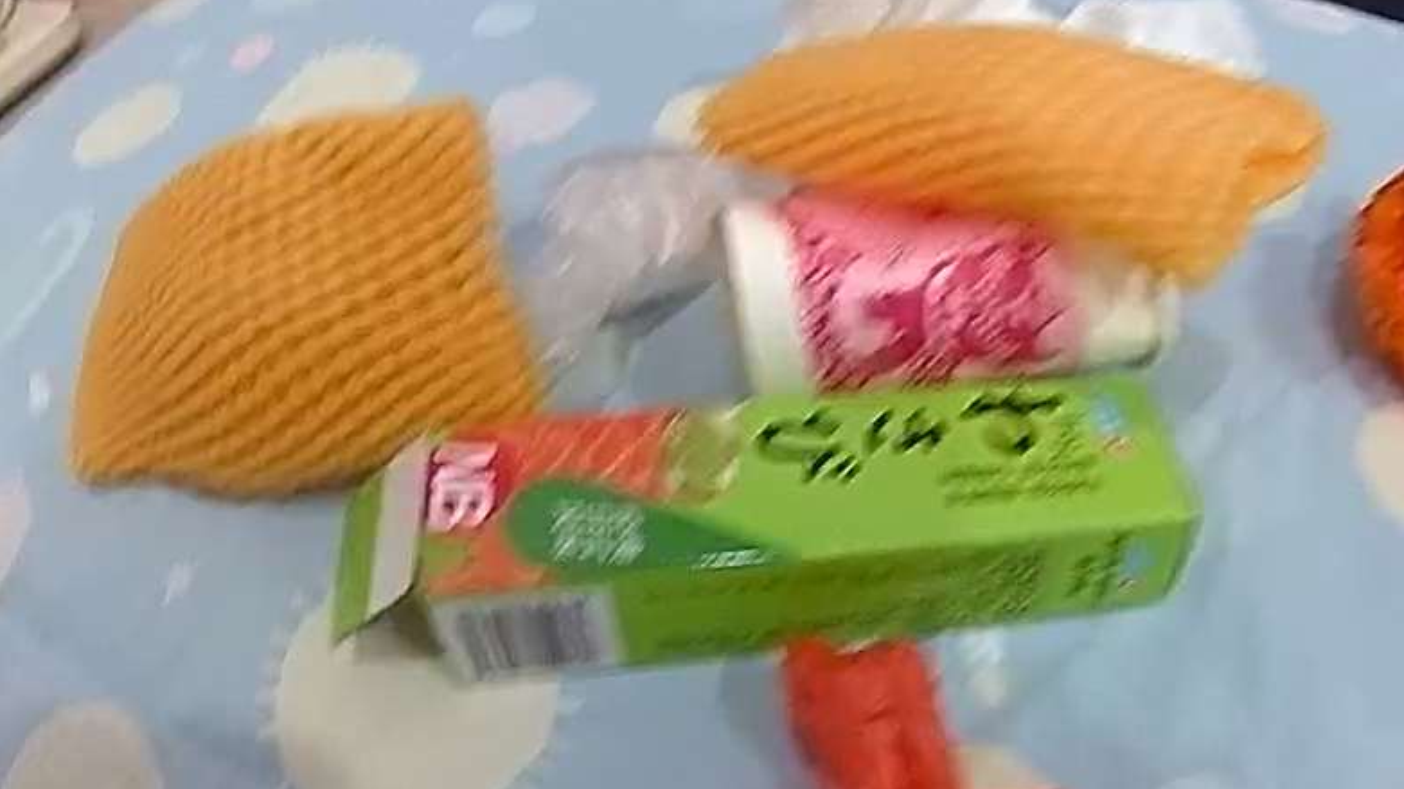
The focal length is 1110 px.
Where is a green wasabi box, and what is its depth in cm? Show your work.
Position in the image: (874, 514)
Opposite edges: (751, 400), (773, 644)
Size in pixels = sqrt((773 - 751)**2 + (644 - 400)**2) = 245 px
True size ~ 4.7 cm
Depth = focal length * true size / size in pixels = 1110 * 4.7 / 245 = 21.3 cm
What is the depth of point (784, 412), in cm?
21.5
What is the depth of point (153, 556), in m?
0.220
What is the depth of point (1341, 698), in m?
0.212
